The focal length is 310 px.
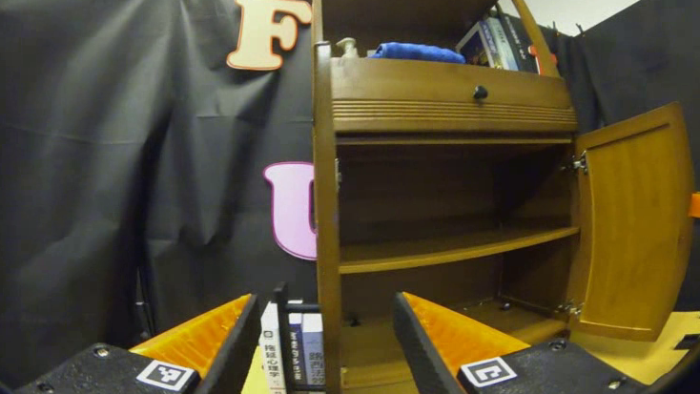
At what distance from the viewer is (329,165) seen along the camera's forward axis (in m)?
0.391

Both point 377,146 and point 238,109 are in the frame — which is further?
point 238,109

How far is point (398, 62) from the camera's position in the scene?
1.427ft

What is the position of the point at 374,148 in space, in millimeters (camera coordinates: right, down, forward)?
(38, -85, 465)

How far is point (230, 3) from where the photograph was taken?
678 mm

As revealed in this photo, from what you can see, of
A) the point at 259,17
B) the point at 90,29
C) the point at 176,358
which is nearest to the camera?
the point at 176,358

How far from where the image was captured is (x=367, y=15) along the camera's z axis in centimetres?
72.7

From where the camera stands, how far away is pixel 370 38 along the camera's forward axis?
2.536 feet

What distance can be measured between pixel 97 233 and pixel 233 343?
1.654ft

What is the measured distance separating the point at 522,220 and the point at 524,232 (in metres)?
0.147

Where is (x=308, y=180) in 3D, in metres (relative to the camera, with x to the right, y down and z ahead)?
(-0.101, -0.044, 0.737)

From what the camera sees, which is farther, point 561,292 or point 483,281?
point 483,281

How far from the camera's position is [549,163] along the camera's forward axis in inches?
22.56

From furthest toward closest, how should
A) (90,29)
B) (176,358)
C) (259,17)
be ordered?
(259,17) → (90,29) → (176,358)

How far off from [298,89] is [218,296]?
0.639m

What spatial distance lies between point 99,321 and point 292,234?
1.678 ft

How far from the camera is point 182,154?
603 millimetres

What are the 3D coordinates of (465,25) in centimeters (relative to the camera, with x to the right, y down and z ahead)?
(38.5, -59.6, 77.1)

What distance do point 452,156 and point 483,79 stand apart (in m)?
0.200

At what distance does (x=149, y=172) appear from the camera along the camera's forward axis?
0.534 metres

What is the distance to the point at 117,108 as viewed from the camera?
449 mm

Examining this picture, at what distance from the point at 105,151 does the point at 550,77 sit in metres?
0.902

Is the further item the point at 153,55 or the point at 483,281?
the point at 483,281
